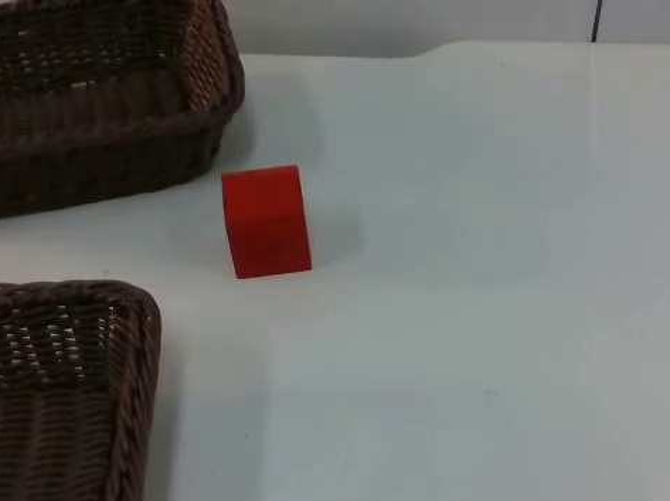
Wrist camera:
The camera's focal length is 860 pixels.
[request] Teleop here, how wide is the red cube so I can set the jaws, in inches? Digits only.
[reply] 1.9
